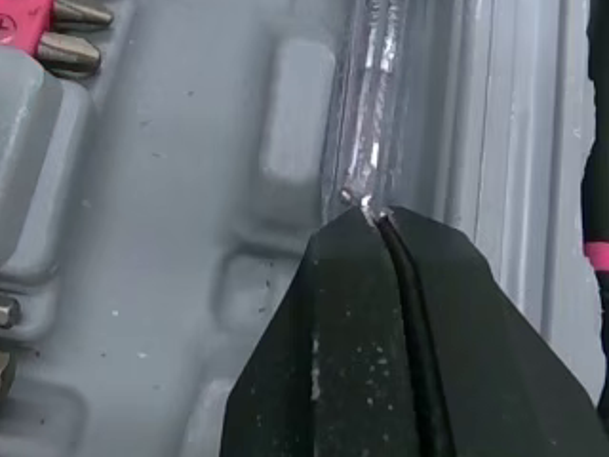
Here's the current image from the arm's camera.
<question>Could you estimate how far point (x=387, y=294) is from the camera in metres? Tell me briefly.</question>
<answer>About 0.073 m.</answer>
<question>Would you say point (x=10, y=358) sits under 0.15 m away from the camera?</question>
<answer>yes</answer>
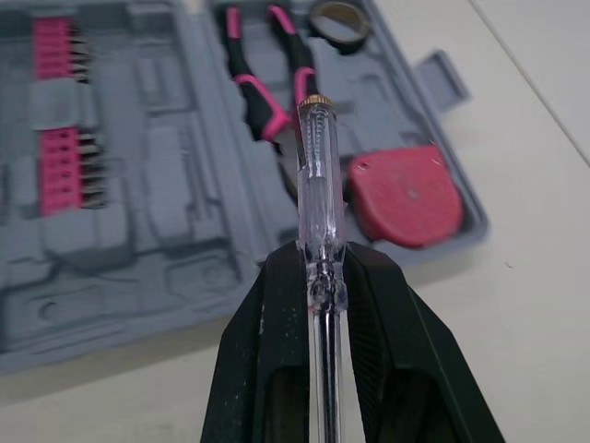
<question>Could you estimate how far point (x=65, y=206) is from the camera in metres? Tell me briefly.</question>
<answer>About 0.162 m.</answer>
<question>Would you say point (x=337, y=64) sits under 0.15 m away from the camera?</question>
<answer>no</answer>
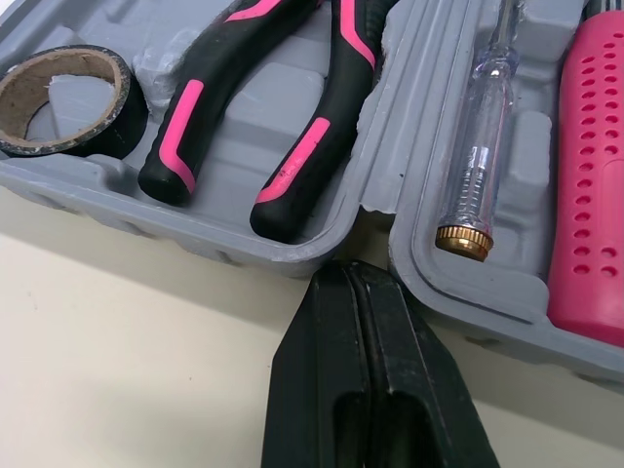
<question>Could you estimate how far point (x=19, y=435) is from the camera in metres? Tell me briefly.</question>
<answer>About 0.085 m.</answer>
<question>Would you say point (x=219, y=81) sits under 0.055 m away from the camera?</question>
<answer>no</answer>
